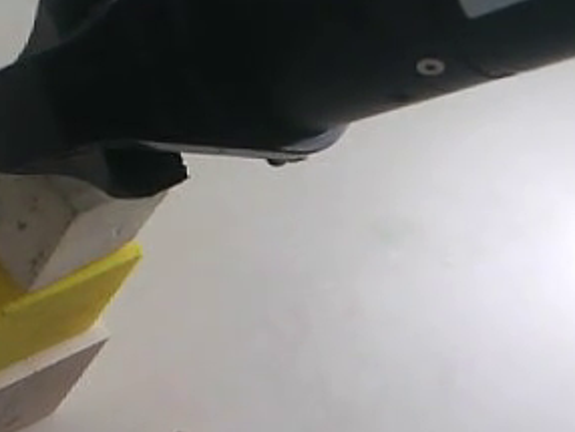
how far the point at (340, 422) from the point at (306, 288)
Give it in meters.
Answer:
Measured point to point, the point at (340, 422) and the point at (306, 288) are 0.082 m apart.
So how much further back is the point at (306, 288) than the point at (25, 216), then, in meters?
Answer:
From the camera, the point at (306, 288) is more distant than the point at (25, 216) by 0.272 m.
Estimate the distance between the camera and the point at (340, 422). Give it in meters.
Answer:
The point at (340, 422) appears at a camera distance of 0.525 m.
Tell me how far into the scene the point at (451, 147) sits, measured from the camera. Give it in meters.
Answer:
Along the camera's viewing axis, the point at (451, 147) is 0.698 m out.
Please give distance of the point at (145, 151) from the point at (35, 300). Give it in meters.
Answer:
The real-world distance between the point at (145, 151) and the point at (35, 300) is approximately 0.082 m.
How far into the scene is the point at (35, 300), counting from the camera, in meters?
Answer:
The camera sees the point at (35, 300) at a depth of 0.323 m.
